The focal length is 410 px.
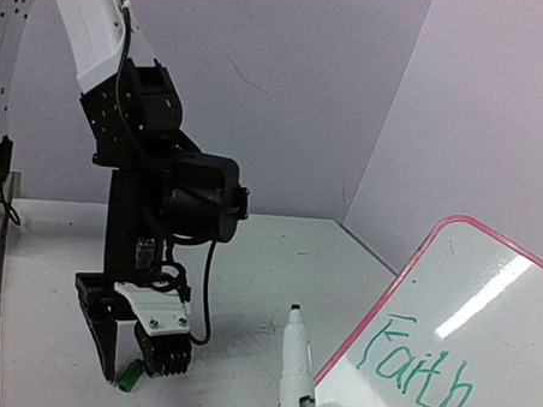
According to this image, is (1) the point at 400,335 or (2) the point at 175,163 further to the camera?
(2) the point at 175,163

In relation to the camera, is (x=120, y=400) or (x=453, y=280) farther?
(x=120, y=400)

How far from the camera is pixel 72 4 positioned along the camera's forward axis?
311 mm

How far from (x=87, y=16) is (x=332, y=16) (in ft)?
1.88

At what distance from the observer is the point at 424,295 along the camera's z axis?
0.993 ft

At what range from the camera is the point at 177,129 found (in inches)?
14.11

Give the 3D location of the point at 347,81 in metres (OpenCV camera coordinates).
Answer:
(0.160, -0.264, 0.852)

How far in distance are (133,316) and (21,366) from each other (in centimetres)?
14.2

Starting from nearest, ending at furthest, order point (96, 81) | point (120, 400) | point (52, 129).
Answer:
point (96, 81) → point (120, 400) → point (52, 129)

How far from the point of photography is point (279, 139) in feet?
2.76

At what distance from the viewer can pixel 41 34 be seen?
0.56 meters

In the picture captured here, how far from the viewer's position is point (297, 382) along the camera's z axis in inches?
4.05

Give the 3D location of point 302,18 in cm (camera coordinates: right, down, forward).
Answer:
(5.5, -35.5, 74.2)

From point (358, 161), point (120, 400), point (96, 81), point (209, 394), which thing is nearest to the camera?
point (96, 81)

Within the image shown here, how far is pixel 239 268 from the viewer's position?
65.5 cm

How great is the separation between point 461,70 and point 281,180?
45.0 centimetres

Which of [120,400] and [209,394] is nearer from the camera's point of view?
[120,400]

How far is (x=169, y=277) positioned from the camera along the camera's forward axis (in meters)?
0.38

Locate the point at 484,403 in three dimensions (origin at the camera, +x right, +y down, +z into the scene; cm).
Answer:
(15.2, 14.2, 24.4)

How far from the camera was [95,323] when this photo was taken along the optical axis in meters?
0.33

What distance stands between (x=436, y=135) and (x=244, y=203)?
588 mm

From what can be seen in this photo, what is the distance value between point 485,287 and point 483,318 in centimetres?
2.5

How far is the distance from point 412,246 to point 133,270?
0.65m
